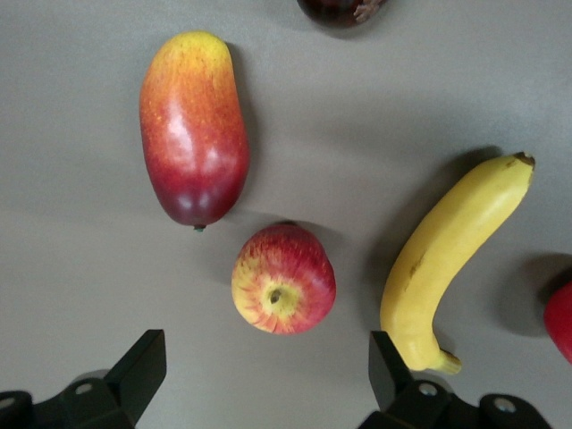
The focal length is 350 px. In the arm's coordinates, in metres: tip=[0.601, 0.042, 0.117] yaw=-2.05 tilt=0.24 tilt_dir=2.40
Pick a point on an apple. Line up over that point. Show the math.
Apple: pixel (282, 273)
Where the gripper would land: (278, 284)
Offset right in the image ~ 0.002 m
Offset up in the image ~ 0.009 m
Image right, in the arm's axes = (cos(yaw), sin(yaw)) = (cos(-2.05), sin(-2.05)) = (-0.461, -0.887)
Image up, in the arm's axes = (-sin(yaw), cos(yaw)) = (0.887, -0.461)
Move = offset right * image right + offset up * image up = 0.002 * (-0.461, -0.887) + 0.009 * (0.887, -0.461) = (0.007, -0.006) m
New position = tip + move = (0.601, 0.042) + (0.007, -0.006) = (0.608, 0.036) m
Length of the move = sqrt(0.007**2 + (-0.006)**2) = 0.009 m
Already lined up (within 0.02 m)? 0.009 < 0.02, so yes
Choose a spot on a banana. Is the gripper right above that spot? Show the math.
Banana: pixel (483, 198)
Where the gripper would land: (278, 284)
Offset right in the image ~ 0.131 m
Offset up in the image ~ 0.051 m
Image right, in the arm's axes = (cos(yaw), sin(yaw)) = (cos(-2.05), sin(-2.05)) = (-0.461, -0.887)
Image up, in the arm's axes = (-sin(yaw), cos(yaw)) = (0.887, -0.461)
Move = offset right * image right + offset up * image up = 0.131 * (-0.461, -0.887) + 0.051 * (0.887, -0.461) = (-0.015, -0.140) m
New position = tip + move = (0.601, 0.042) + (-0.015, -0.140) = (0.586, -0.098) m
Length of the move = sqrt((-0.015)**2 + (-0.140)**2) = 0.141 m
Lined up (within 0.02 m)? 0.141 >= 0.02, so no
